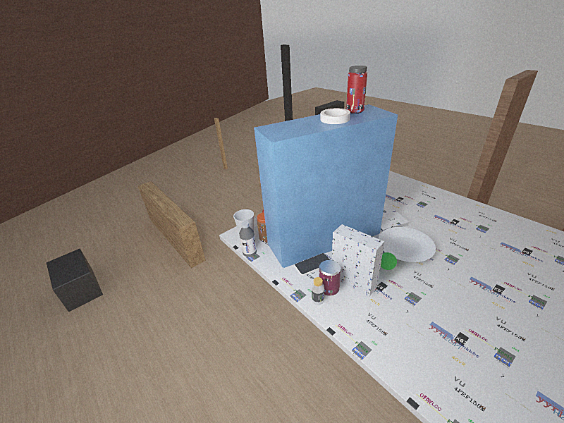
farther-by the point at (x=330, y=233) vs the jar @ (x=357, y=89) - 17 cm
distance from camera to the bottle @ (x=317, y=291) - 100 cm
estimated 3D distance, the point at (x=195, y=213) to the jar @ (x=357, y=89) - 217 cm
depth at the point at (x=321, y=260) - 120 cm
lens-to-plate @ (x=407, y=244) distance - 126 cm
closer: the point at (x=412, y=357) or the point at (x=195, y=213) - the point at (x=412, y=357)
